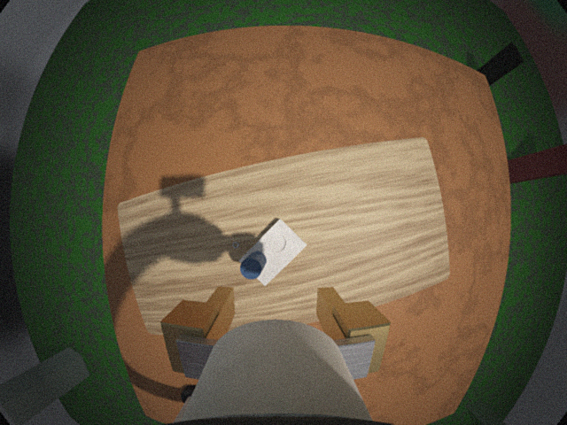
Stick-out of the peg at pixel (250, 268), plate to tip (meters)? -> Roughly 0.056 metres.
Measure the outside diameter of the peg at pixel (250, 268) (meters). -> Roughly 0.028 metres.
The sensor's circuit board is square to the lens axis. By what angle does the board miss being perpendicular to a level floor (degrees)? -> Roughly 88°.
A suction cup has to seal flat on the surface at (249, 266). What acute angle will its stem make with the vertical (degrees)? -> Roughly 0°.
